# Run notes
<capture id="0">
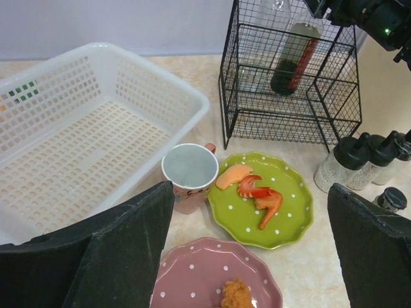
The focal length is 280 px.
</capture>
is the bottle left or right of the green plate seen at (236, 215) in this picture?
right

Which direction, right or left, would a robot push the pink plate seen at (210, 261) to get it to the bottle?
right

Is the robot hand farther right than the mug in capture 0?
yes

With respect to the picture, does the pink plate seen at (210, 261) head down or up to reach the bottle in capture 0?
up

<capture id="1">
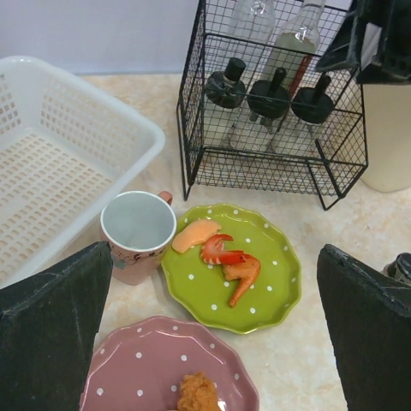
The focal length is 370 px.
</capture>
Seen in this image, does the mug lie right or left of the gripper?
left

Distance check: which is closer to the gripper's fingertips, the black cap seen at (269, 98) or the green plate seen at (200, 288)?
green plate

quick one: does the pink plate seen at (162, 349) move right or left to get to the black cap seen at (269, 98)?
right

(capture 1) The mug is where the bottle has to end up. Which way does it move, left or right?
left

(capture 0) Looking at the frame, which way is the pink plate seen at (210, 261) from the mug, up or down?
down

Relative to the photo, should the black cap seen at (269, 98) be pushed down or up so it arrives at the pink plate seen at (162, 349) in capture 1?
down

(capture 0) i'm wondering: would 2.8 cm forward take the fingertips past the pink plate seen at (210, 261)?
no

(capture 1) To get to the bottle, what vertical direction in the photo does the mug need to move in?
up

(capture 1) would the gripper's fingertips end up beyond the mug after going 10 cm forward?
no

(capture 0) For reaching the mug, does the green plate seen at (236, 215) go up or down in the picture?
up

